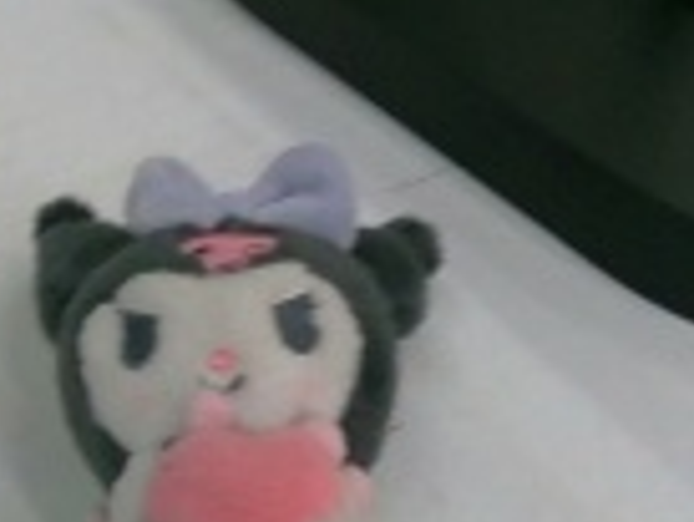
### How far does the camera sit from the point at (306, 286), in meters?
Around 0.202 meters.

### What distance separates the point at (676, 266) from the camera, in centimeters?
Around 27.0 centimeters.

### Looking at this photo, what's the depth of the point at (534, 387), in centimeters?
Around 25.7 centimeters.

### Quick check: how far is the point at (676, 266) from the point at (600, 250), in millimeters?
Around 21 millimeters.

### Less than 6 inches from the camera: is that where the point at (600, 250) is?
No.

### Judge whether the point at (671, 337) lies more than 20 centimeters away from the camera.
Yes.

